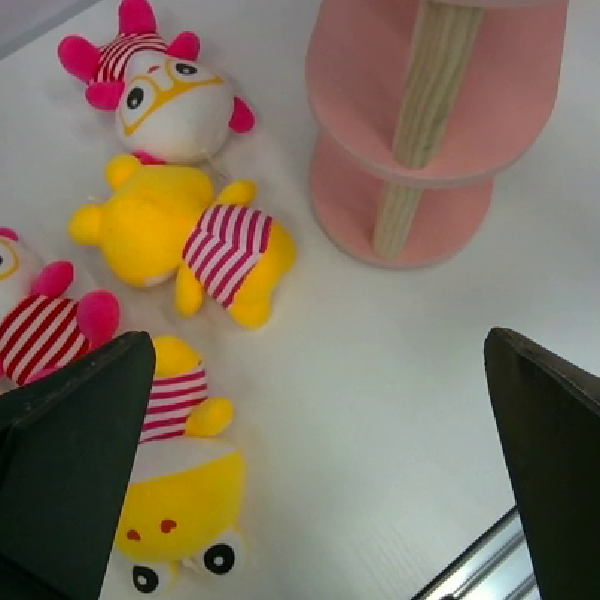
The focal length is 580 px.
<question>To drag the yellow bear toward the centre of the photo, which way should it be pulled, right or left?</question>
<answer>Right</answer>
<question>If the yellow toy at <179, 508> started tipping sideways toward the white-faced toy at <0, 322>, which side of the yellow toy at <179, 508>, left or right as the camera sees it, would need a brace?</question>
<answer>Left</answer>
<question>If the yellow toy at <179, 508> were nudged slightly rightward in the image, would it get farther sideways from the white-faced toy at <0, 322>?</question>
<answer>Yes</answer>
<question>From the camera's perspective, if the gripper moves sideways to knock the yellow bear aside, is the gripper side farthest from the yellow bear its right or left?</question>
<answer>Right</answer>
